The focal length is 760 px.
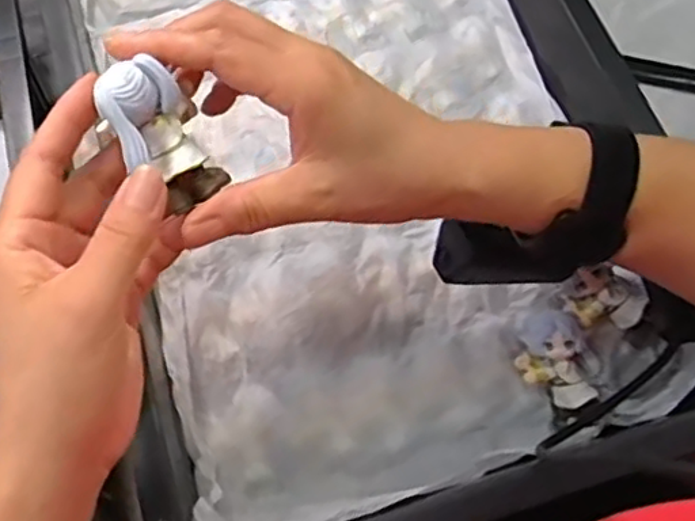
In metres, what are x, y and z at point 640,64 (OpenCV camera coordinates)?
(0.194, -0.132, 0.508)

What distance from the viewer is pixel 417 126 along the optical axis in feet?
1.011

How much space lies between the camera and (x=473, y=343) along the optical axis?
1.402 ft

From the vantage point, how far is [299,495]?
39.8 cm

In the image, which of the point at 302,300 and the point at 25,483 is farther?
the point at 302,300

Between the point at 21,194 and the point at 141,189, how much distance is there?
0.043 m

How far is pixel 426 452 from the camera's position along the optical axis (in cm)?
40.8

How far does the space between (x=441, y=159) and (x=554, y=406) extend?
6.82 inches

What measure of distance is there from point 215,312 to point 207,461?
8.2cm

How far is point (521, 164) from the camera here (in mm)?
323

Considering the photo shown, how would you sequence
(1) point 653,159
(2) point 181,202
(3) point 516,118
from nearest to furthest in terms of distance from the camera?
(2) point 181,202, (1) point 653,159, (3) point 516,118

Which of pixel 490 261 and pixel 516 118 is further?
pixel 516 118

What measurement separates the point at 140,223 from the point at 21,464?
0.283ft

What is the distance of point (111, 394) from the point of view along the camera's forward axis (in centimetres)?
26.6

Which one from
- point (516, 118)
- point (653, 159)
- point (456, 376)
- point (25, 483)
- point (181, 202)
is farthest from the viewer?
point (516, 118)

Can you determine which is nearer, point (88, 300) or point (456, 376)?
point (88, 300)

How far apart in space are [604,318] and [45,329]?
0.298 meters

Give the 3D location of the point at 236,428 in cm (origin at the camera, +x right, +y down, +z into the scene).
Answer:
(-5.8, 8.6, 40.4)

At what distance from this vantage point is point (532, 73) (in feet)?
1.559

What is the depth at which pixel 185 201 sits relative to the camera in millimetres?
297

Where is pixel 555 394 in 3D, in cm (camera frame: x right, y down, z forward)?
(10.9, 6.9, 41.6)

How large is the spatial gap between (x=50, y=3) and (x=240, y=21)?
18.8cm

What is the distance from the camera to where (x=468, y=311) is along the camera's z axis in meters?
0.436
